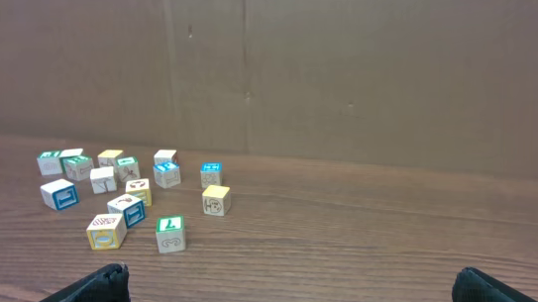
- Suppose you tipped the photo onto its side so its top edge faced right. Which of the white cube at (101, 175) or the green-faced cube at (169, 230) would sit nearer the right edge?
A. the white cube
B. the green-faced cube
- A.
- If you cropped rows off the top of the photo one at a time, which of the green-faced cube at (169, 230) or the white cube at (101, 175) would disappear first?
A. the white cube
B. the green-faced cube
- A.
- If air were blown at the green-faced cube at (169, 230) from the photo's middle outward, which way would the green-faced cube at (169, 230) be pushed, right or left?
A. left
B. right
- A.
- Is the claim 'the yellow cube at (137, 186) is not on the right side of the photo' correct?
A. no
B. yes
- B.
